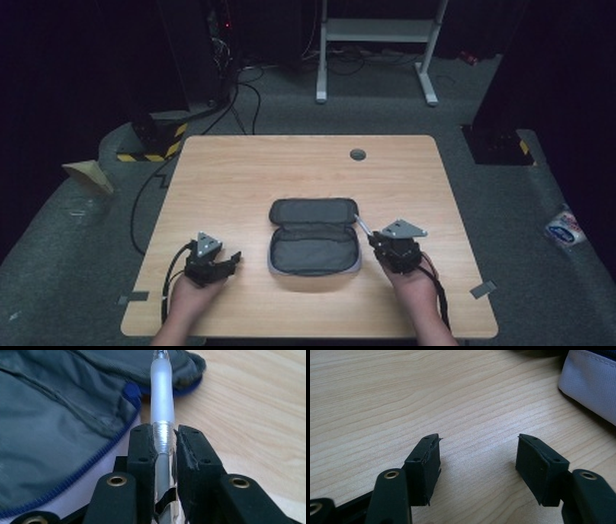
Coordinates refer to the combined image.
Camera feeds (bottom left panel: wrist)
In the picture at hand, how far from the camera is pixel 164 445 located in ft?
0.325

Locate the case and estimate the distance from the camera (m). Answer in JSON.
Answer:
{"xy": [23, 416], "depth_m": 0.180}

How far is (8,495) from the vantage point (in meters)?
0.146

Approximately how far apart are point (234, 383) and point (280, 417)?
0.053 metres

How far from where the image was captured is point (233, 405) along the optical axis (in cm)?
22.2

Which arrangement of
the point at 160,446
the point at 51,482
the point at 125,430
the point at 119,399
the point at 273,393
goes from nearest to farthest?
the point at 160,446 → the point at 125,430 → the point at 51,482 → the point at 119,399 → the point at 273,393

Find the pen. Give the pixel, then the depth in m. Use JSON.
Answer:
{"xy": [162, 382], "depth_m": 0.120}

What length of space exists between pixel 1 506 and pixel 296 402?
0.853 feet

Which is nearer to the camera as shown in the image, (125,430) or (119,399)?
(125,430)

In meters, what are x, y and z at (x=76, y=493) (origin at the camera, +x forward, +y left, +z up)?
(0.118, 0.038, -0.029)

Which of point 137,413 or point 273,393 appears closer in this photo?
point 137,413

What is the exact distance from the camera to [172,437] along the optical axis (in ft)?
0.338

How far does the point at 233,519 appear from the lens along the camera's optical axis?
0.203 ft

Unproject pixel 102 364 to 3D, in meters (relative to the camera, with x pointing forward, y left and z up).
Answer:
(0.175, 0.038, 0.054)

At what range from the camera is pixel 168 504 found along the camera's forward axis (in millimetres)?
89

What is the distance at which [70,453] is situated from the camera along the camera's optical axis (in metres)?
0.169

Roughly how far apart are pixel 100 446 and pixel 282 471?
14.3 centimetres

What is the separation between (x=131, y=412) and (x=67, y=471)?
0.199ft

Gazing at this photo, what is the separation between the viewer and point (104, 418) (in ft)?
0.611
